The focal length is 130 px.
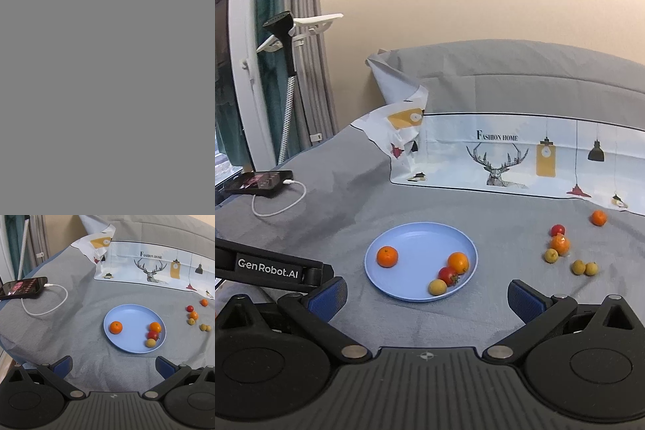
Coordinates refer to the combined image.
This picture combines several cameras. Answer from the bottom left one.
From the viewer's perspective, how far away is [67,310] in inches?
13.91

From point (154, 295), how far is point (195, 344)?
0.927 feet

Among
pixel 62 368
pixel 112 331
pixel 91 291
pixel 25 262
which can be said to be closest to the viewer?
pixel 62 368

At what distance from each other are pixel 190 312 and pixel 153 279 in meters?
0.278

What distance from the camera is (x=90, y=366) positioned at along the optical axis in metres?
0.317

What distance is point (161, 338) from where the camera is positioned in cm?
36.1

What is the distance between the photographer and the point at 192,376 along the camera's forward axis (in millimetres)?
74

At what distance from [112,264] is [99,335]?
485 millimetres

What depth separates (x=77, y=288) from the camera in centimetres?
41.4

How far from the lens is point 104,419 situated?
0.042 metres

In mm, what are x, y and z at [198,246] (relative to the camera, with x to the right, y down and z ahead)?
(527, -460, 504)

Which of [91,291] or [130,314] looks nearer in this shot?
[130,314]

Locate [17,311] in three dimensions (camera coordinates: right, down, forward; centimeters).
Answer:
(-19.9, -2.5, 22.9)

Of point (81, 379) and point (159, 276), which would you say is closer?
point (81, 379)

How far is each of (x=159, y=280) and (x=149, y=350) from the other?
46.2 cm

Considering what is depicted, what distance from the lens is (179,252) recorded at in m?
0.566

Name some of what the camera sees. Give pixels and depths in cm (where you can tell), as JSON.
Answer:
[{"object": "partly peeled-looking orange", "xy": [193, 315], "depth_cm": 42.1}, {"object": "printed sheet", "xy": [170, 263], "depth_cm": 61.8}, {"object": "white cable", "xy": [58, 307]}, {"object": "small red tomato", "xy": [190, 308], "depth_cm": 46.4}, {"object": "yellowish longan", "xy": [150, 343], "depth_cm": 34.6}, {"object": "tangerine", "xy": [116, 327], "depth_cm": 37.2}]

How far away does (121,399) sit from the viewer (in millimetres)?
55
